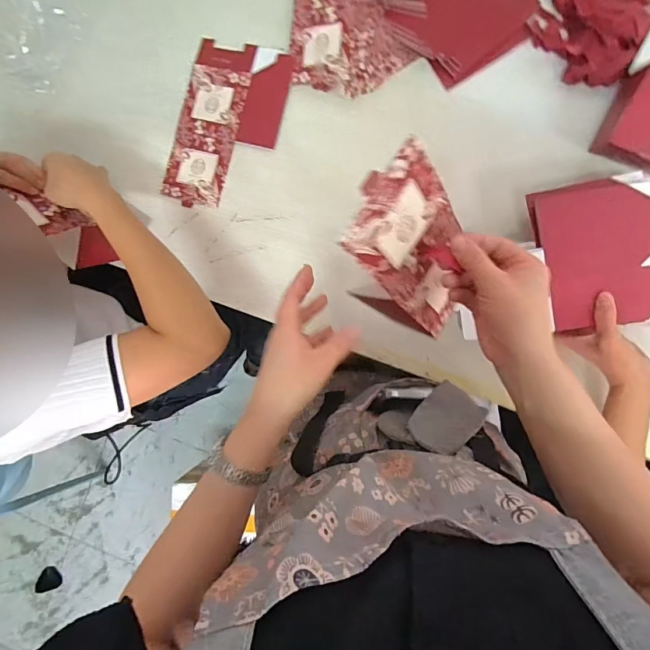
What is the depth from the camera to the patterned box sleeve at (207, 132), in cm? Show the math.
Opposite edges: (228, 49), (186, 207)
Physical size across the line of sight ≈ 25.9 cm
Apparent size = √((228 − 186)² + (207 − 49)²) = 163 px
Focal length ≈ 410 px
Depth = focal length × physical size / apparent size = 410 × 25.9 / 163 = 65.1 cm
